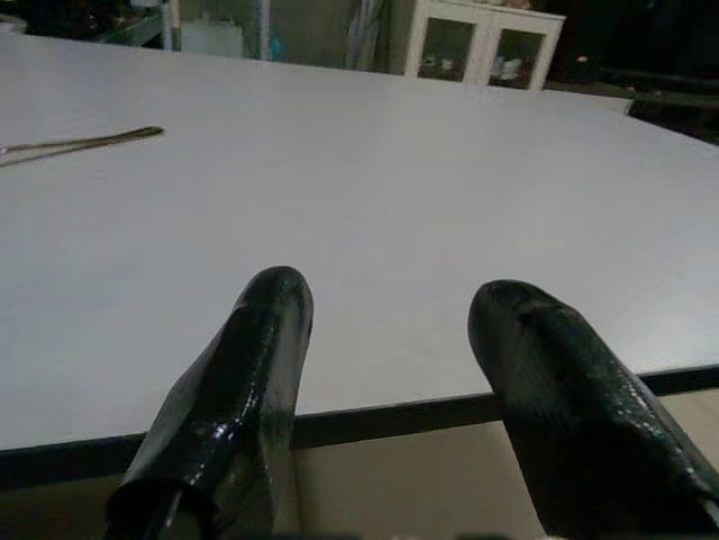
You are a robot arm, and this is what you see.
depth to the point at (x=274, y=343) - 0.069 metres
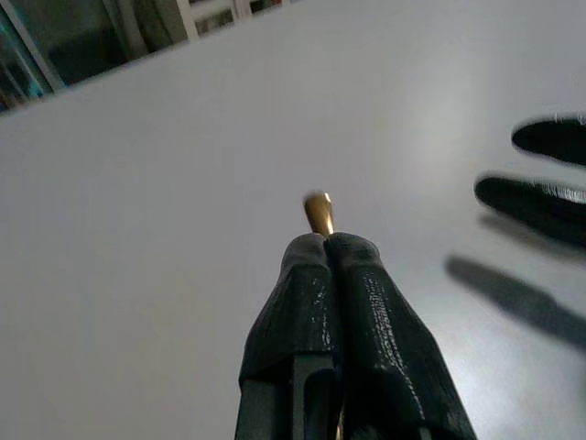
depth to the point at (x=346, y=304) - 0.068 metres
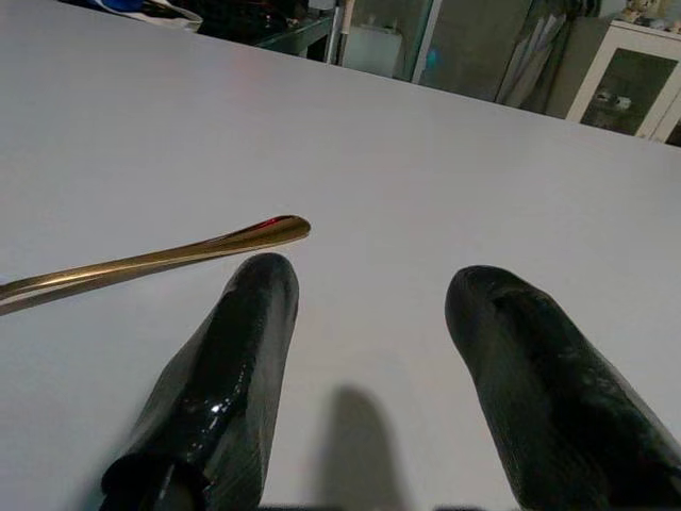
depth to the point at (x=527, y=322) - 0.073 metres
